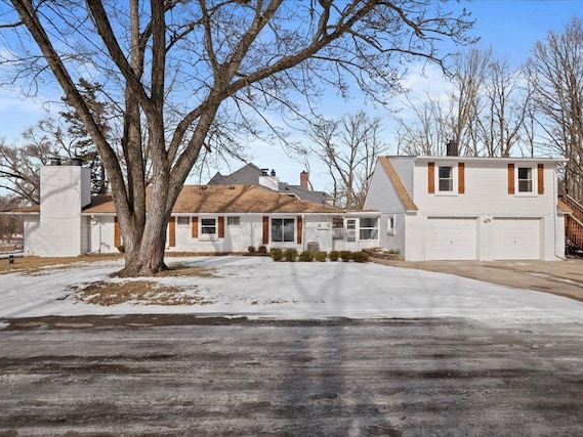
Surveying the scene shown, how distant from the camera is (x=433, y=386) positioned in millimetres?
3748

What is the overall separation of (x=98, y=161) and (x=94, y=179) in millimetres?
1929

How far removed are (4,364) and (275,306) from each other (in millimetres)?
4248

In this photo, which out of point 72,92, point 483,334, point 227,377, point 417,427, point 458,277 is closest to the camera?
point 417,427

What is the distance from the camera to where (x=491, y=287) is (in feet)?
31.7

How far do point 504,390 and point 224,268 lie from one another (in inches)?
414

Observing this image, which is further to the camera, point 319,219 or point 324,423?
point 319,219

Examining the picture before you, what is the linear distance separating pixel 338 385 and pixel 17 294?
8.31 metres

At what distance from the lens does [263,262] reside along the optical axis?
1573 cm

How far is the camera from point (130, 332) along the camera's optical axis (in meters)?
5.73

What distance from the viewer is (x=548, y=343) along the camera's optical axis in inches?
202

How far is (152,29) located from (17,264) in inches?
464

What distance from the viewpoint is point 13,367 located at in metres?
4.29

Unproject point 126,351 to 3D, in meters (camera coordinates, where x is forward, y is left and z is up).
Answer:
(4.80, 2.11, -1.70)

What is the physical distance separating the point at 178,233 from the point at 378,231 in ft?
36.9

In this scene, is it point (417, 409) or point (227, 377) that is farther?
point (227, 377)

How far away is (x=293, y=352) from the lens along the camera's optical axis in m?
4.75

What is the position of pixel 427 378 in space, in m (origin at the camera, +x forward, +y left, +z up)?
(3.95, -1.43, -1.68)

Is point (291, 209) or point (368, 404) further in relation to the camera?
point (291, 209)

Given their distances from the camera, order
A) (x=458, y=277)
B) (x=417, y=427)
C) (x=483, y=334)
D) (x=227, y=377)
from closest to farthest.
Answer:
(x=417, y=427)
(x=227, y=377)
(x=483, y=334)
(x=458, y=277)

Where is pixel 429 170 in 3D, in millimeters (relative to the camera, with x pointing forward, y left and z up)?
(18522, -6819, 2372)

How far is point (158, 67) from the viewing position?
10.6 meters

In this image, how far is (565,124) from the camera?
24492 mm
